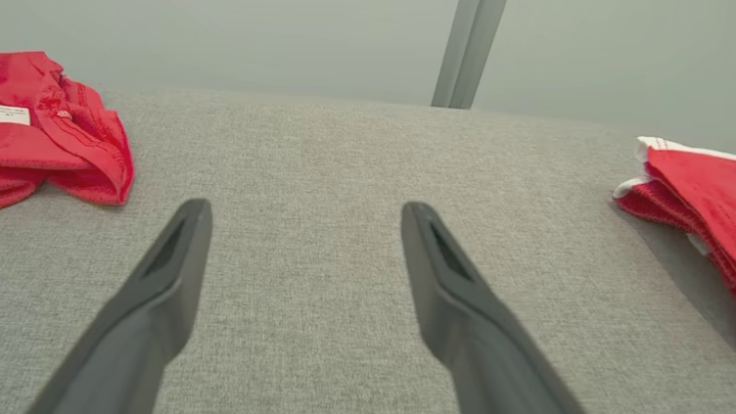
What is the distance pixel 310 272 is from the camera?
252 millimetres

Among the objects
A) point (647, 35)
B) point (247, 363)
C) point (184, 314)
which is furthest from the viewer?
point (647, 35)

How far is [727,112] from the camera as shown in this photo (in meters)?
0.921

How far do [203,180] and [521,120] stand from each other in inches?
13.06

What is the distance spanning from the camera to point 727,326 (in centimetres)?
28.5

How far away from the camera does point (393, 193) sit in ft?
1.069

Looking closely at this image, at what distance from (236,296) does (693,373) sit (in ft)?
0.731

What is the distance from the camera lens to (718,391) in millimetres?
249

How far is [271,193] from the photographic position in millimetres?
300

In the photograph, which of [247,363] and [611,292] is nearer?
[247,363]

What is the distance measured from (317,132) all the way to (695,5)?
0.723 metres

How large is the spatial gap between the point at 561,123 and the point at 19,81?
0.508 meters

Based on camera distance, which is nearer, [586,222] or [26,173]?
[26,173]

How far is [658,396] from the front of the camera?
24.0 centimetres

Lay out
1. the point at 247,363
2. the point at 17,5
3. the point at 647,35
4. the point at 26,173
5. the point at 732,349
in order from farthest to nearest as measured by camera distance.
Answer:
the point at 647,35, the point at 17,5, the point at 732,349, the point at 26,173, the point at 247,363

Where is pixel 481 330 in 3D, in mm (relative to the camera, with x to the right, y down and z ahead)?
(17, 19, 80)

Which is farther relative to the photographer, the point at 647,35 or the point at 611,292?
the point at 647,35

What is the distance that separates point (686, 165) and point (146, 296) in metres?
0.352

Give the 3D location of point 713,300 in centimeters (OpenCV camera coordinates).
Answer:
(19.2, 5.3, 30.1)

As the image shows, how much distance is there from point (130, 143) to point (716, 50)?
36.36 inches

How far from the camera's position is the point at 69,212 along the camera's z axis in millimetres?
251

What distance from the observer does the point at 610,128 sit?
0.525 metres

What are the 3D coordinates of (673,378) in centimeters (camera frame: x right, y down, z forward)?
(14.2, 8.0, 24.9)
